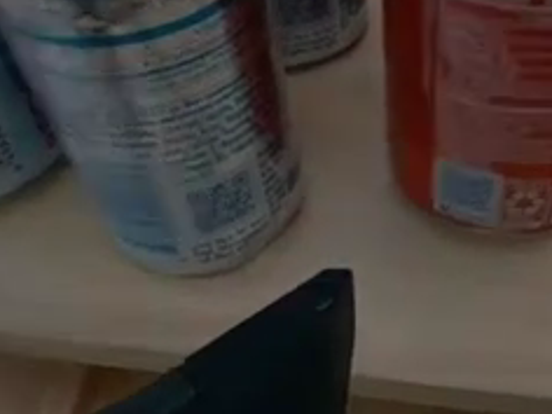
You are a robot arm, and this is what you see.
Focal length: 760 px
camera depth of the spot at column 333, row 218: 222 mm
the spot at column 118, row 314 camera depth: 214 mm
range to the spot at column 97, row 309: 216 mm
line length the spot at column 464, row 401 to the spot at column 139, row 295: 91 mm
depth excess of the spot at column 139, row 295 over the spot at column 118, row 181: 31 mm
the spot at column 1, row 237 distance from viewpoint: 233 mm
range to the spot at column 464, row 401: 186 mm
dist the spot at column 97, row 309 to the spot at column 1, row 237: 38 mm
